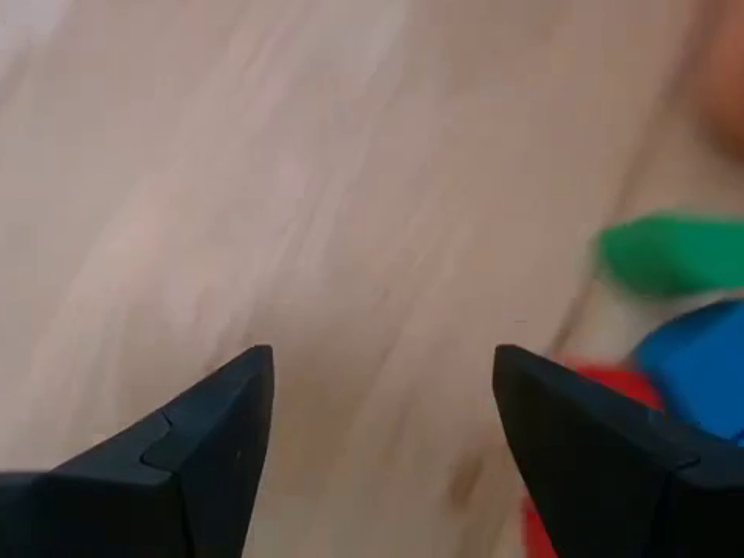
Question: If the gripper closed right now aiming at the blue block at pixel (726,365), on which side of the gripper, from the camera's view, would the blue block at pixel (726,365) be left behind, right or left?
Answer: Right

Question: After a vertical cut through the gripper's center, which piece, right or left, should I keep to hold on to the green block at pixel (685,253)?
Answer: Right

